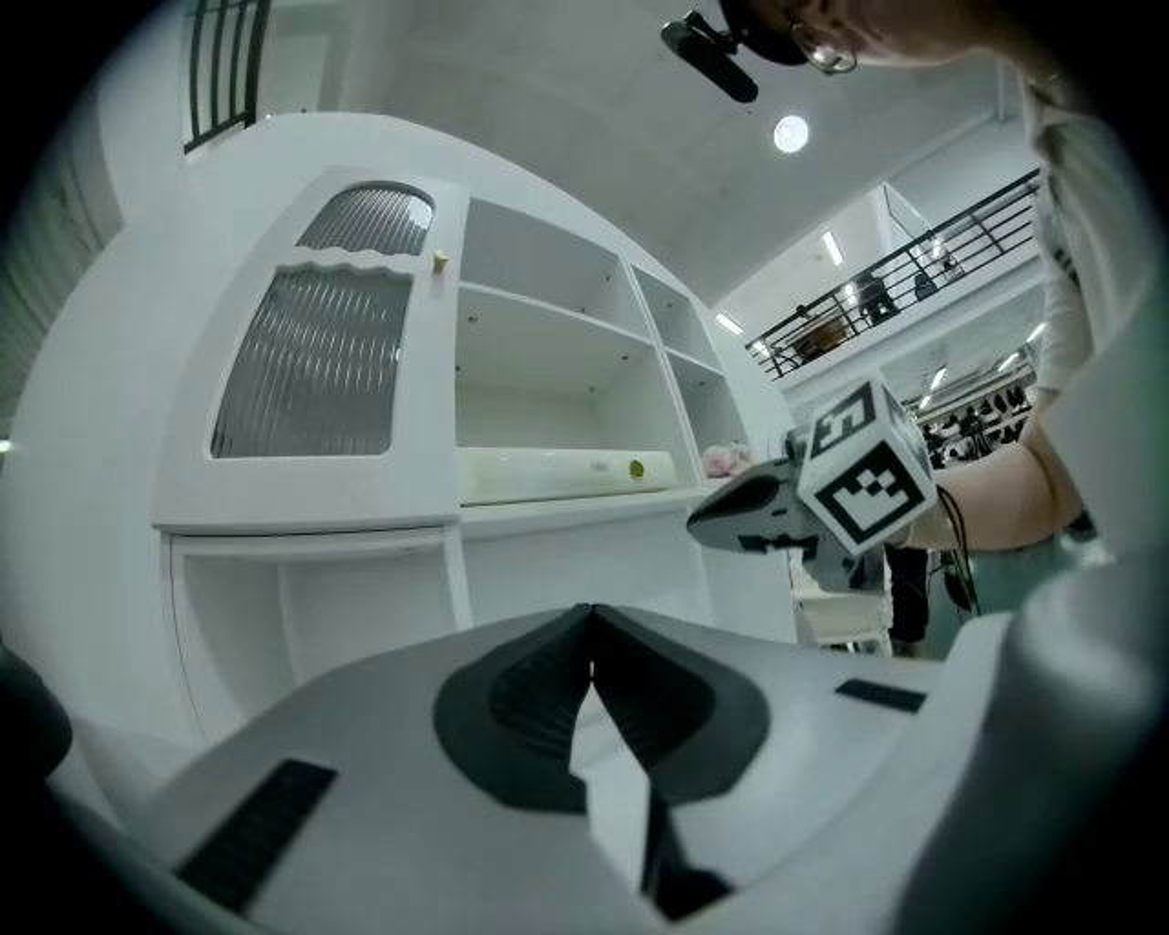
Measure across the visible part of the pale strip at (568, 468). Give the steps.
Actual span ≈ 5.7 cm
Opposite edges: (568, 450), (568, 499)
Apparent span = 499 − 450 = 49 px
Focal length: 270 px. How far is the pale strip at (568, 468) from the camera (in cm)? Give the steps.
Distance from the camera = focal length × actual span ÷ apparent span = 270 × 5.7 ÷ 49 = 31.4 cm
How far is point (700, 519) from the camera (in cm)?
24.2
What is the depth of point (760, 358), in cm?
419.8
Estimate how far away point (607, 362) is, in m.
0.557
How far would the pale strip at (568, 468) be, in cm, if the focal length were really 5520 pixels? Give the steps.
Distance from the camera = focal length × actual span ÷ apparent span = 5520 × 5.7 ÷ 49 = 642.1 cm
